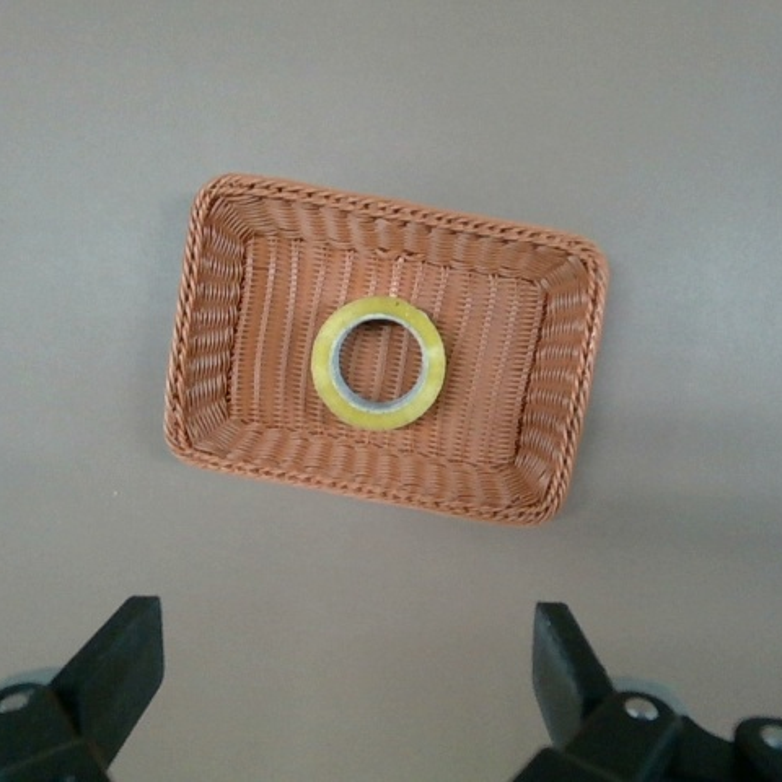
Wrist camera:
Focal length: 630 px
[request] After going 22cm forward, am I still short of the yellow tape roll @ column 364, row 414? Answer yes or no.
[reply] yes
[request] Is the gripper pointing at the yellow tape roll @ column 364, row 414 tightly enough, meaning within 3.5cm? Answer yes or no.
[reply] yes
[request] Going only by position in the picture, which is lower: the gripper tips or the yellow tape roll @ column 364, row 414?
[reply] the gripper tips
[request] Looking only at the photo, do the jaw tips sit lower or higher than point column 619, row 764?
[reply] higher
